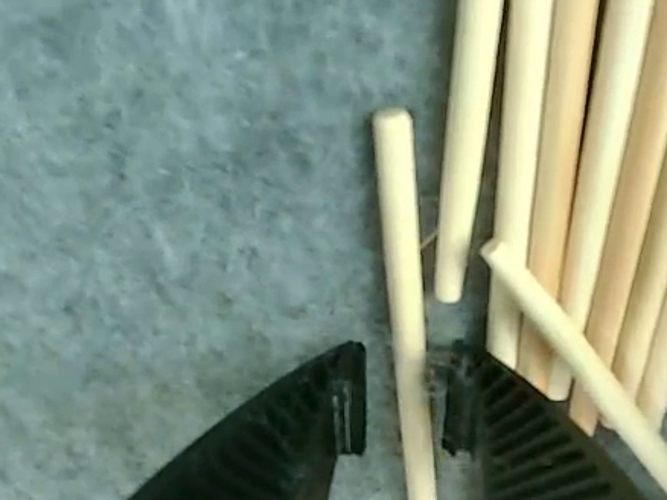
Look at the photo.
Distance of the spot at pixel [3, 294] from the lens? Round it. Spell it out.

thirteen centimetres

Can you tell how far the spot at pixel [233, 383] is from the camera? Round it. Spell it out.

thirteen centimetres

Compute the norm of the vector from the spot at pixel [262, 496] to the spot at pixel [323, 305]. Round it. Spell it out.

four centimetres

